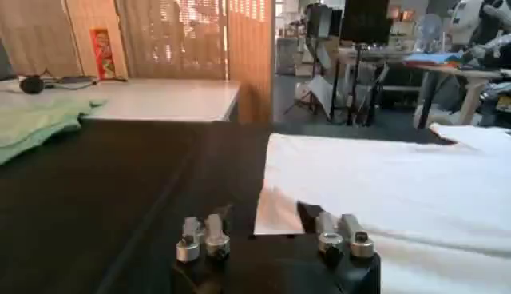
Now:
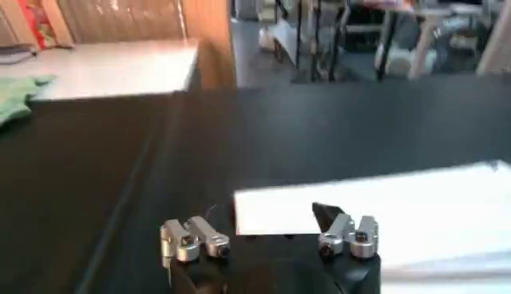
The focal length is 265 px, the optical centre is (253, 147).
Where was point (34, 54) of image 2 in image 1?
[94, 83]
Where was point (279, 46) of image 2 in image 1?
[314, 99]
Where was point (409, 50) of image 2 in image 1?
[452, 112]
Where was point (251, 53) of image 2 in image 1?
[287, 103]
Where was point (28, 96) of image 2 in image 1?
[81, 114]
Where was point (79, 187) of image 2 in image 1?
[109, 197]
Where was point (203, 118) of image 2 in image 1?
[239, 147]
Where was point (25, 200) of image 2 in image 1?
[56, 203]
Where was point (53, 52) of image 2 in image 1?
[110, 83]
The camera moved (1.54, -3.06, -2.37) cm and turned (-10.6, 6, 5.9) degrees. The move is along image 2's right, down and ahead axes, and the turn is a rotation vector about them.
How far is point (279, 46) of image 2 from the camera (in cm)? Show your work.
In image 1: (314, 99)
Lens distortion: small
Without the rotation = (314, 99) rotated by (10.6, -6, -5.9) degrees = (280, 42)
Shift in y = 42 − 46 = -4 px, too small to triangulate
Depth ≈ 360.1 cm
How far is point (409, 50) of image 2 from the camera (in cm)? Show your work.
In image 1: (452, 112)
Lens distortion: small
Without the rotation = (452, 112) rotated by (10.6, -6, -5.9) degrees = (413, 46)
Shift in x = 413 − 409 = 4 px, too small to triangulate
Depth ≈ 277.7 cm
